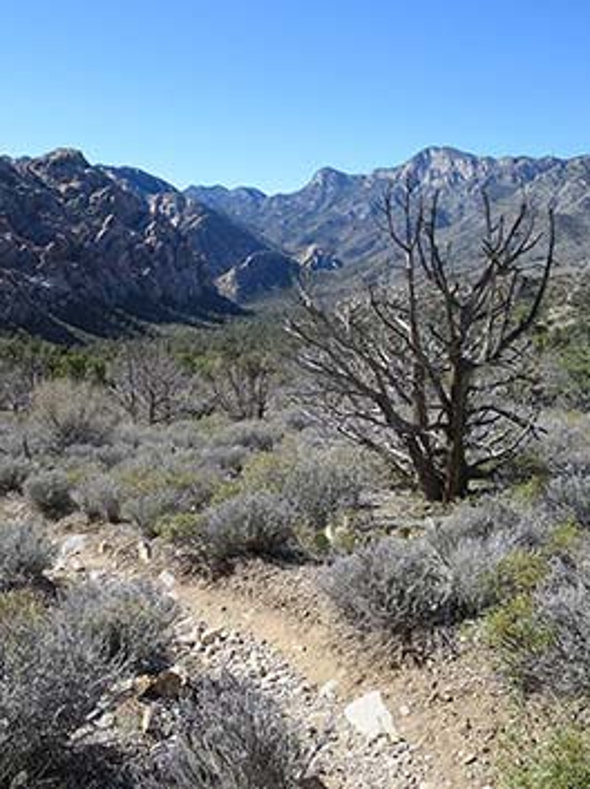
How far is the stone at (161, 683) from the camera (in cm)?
464.8
